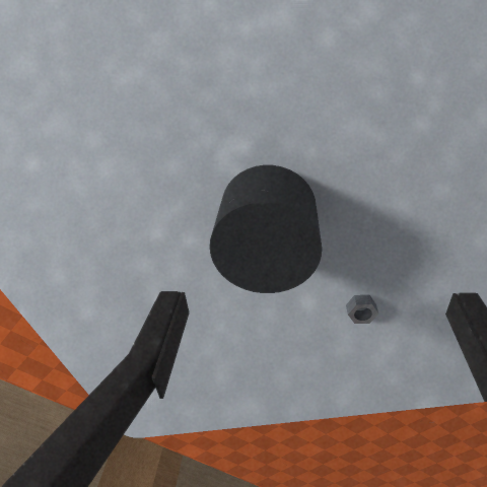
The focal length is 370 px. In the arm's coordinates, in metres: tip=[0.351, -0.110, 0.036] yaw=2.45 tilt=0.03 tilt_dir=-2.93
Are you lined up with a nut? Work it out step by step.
Nut: at (363, 314)
Where the gripper would land: (313, 264)
Offset right in the picture ≈ 0.035 m
Offset up in the picture ≈ -0.066 m
Picture right, in the arm's axes = (cos(yaw), sin(yaw)) = (cos(2.45), sin(2.45)) = (-0.770, 0.638)
Picture up, in the arm's axes = (-sin(yaw), cos(yaw)) = (-0.638, -0.770)
Move = offset right · picture right + offset up · picture up = 0.035 · (-0.770, 0.638) + (-0.066) · (-0.638, -0.770) = (0.015, 0.073) m
Goal = tip + move = (0.351, -0.110) + (0.015, 0.073) = (0.366, -0.037) m
Length of the move = √(0.015² + 0.073²) = 0.075 m
Lined up (within 0.02 m)? 0.075 ≥ 0.02, so no
